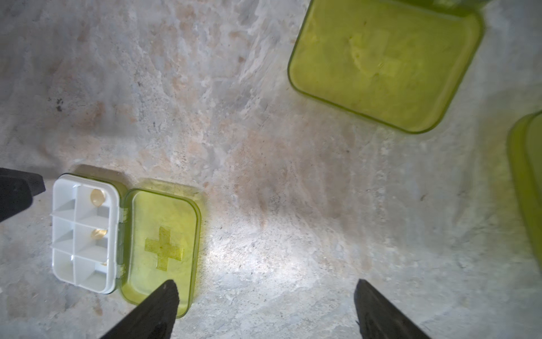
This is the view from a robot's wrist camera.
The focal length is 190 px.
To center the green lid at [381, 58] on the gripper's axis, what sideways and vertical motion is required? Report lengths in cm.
The gripper should go 7.7 cm right and 9.9 cm up.
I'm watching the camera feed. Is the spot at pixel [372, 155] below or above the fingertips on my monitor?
The spot at pixel [372, 155] appears above the fingertips in the photo.
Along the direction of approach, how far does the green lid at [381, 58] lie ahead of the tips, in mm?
Roughly 84 mm.
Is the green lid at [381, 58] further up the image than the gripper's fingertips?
Yes.
